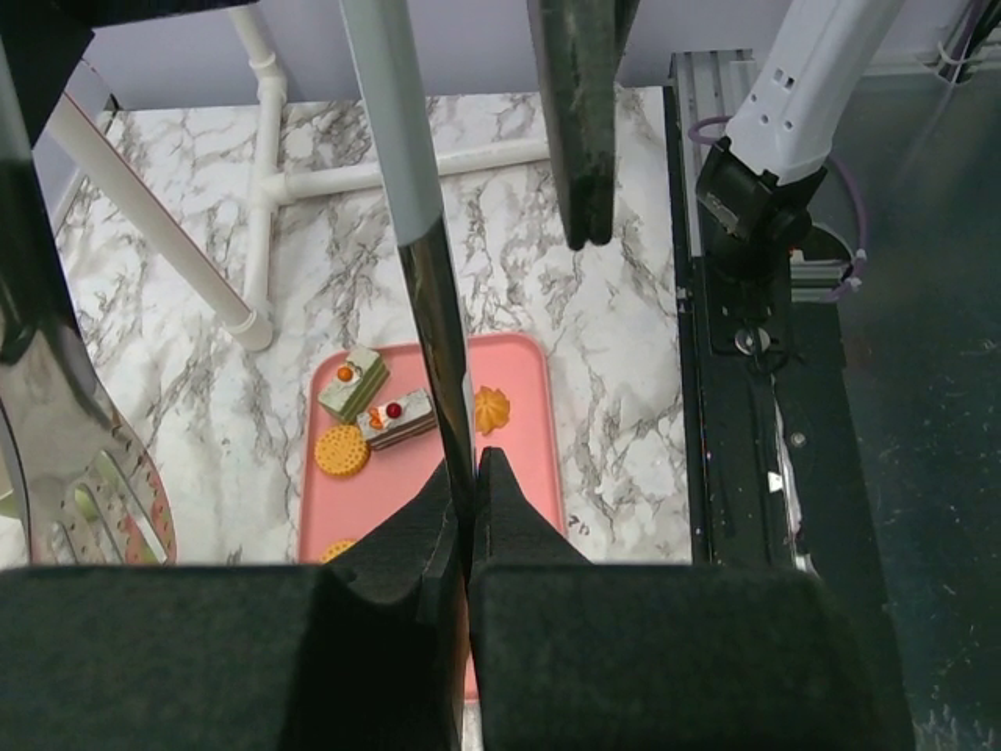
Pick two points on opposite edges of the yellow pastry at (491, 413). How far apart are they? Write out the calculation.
Actual size ≈ 3.7 cm
Endpoints: (491, 390), (491, 431)
Size in the image = 431 - 390 = 41 px
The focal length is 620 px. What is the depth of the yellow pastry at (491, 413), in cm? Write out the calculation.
Depth = focal length × actual size / size in the image = 620 × 3.7 / 41 = 56.0 cm
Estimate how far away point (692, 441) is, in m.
0.52
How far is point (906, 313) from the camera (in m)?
0.55
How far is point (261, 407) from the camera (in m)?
0.58
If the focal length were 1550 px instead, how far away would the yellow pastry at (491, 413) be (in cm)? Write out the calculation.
Depth = focal length × actual size / size in the image = 1550 × 3.7 / 41 = 139.9 cm
